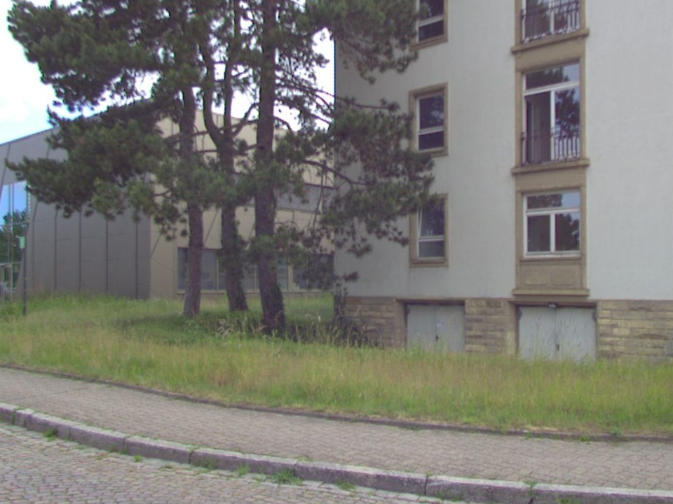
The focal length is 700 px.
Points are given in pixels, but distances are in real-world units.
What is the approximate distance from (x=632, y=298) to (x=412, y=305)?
292 inches

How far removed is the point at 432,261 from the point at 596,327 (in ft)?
18.4

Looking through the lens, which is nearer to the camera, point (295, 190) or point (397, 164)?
point (295, 190)

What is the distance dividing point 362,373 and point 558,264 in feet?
40.4

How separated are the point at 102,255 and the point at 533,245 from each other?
22993mm

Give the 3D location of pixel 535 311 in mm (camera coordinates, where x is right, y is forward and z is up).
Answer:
(5868, 20247, -1699)

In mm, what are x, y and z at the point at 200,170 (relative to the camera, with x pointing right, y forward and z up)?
(-3023, 15875, 1774)

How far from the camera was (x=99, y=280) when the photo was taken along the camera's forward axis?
36507 mm

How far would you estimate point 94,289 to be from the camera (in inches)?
1432

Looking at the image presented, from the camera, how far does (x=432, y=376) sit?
903 centimetres

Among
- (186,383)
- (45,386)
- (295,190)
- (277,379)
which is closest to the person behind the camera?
(277,379)

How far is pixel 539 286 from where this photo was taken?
19.8 meters

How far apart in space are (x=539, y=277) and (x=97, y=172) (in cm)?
1215

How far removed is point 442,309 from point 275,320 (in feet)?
17.6

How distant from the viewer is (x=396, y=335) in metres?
23.2

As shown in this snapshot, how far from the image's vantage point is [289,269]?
17.3 meters

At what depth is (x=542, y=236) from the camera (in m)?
22.0

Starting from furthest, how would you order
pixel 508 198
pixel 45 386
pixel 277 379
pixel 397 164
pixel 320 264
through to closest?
1. pixel 508 198
2. pixel 397 164
3. pixel 320 264
4. pixel 45 386
5. pixel 277 379

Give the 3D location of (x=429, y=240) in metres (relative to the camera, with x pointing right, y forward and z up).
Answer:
(3.04, 22.60, 0.36)

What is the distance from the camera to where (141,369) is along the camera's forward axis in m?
10.5

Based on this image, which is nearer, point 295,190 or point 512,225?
point 295,190

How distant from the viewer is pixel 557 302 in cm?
1940

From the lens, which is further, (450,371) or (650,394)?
(450,371)
